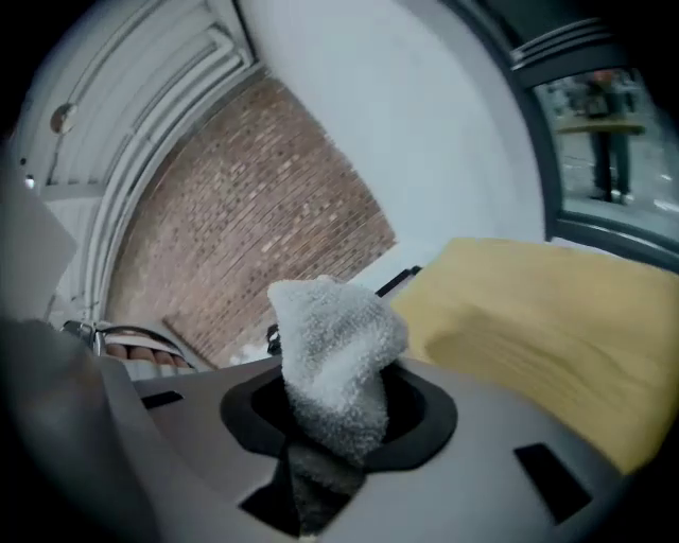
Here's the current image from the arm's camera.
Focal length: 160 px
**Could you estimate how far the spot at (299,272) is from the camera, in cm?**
137.9cm.

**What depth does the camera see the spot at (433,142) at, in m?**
0.458m.

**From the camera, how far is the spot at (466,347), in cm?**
19.3cm.

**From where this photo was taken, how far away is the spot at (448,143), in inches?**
16.2in.

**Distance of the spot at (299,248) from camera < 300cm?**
Yes.

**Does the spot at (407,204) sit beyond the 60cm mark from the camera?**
Yes.

